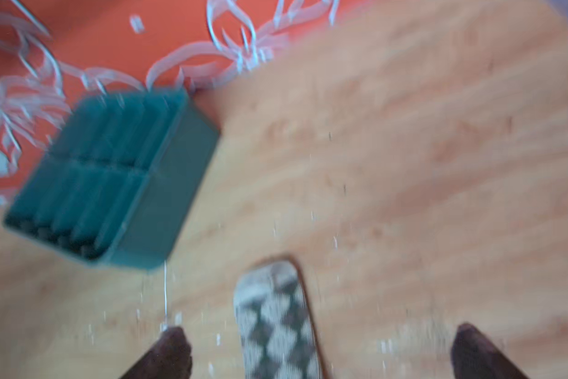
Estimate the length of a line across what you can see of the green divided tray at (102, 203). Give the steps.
Actual span ≈ 23.5 cm
Opposite edges: (77, 258), (150, 92)
Span in pixels = √((150 - 77)² + (258 - 92)²) = 181 px
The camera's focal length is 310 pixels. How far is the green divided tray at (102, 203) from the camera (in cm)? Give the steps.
Depth = focal length · actual span / span in pixels = 310 · 23.5 / 181 = 40.2 cm
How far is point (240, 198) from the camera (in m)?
0.41
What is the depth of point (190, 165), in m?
0.44
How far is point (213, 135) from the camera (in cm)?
47.3
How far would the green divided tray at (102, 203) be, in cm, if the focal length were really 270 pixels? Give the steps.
Depth = focal length · actual span / span in pixels = 270 · 23.5 / 181 = 35.1 cm
